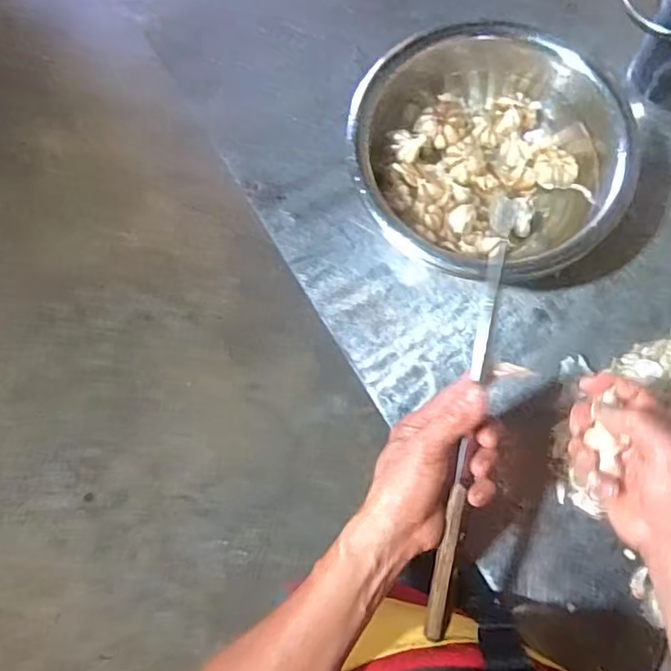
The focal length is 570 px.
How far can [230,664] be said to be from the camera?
1.292ft

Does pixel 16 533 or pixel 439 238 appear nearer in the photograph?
pixel 439 238

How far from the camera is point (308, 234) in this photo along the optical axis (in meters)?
0.690

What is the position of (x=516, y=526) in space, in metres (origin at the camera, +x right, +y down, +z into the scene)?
(0.189, 0.199, 0.574)

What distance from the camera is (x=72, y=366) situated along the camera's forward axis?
147.1 centimetres

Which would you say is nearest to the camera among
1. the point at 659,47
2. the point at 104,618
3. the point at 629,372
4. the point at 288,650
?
the point at 288,650

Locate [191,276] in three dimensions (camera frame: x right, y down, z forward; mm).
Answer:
(-381, -154, 1589)

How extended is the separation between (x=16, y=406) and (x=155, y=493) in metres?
0.404

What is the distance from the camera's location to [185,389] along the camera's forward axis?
1425 mm

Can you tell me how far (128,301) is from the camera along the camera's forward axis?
156.8 cm

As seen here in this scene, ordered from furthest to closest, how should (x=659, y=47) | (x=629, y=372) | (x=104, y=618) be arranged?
(x=104, y=618)
(x=659, y=47)
(x=629, y=372)

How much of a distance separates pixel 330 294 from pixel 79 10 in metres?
1.853

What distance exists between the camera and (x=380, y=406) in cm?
62.0

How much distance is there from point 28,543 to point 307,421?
2.204 feet

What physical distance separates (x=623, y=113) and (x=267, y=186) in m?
0.402

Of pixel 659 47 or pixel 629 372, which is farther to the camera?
pixel 659 47

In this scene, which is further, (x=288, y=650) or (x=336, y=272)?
(x=336, y=272)

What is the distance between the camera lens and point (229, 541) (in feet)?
4.423

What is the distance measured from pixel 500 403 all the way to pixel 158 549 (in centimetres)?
101.3

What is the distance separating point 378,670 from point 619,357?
1.326 ft

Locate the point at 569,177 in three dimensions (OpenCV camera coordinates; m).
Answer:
(0.259, -0.174, 0.626)

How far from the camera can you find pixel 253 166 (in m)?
0.718

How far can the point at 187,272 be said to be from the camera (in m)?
1.590
